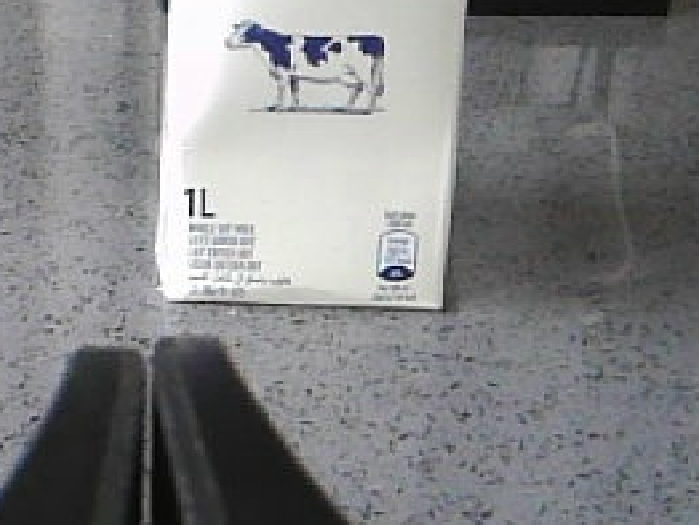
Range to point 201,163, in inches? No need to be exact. 13 in
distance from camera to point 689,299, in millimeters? 377 mm
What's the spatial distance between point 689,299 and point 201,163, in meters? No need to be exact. 0.14 m
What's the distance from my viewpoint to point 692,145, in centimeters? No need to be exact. 47 cm
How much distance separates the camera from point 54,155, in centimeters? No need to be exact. 43 cm
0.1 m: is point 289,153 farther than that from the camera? yes
